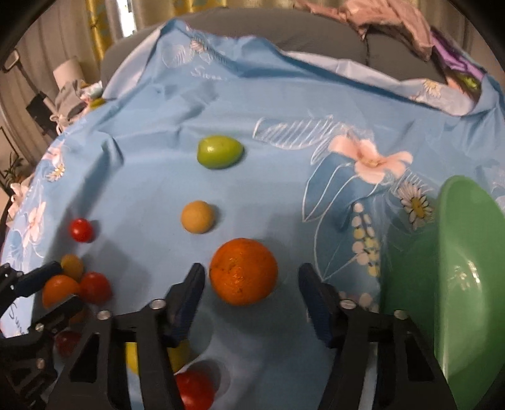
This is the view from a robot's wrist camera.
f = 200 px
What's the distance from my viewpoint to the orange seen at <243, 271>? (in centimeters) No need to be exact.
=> around 10 cm
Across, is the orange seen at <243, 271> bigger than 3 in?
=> no
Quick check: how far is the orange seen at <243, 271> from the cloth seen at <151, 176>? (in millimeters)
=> around 158 mm
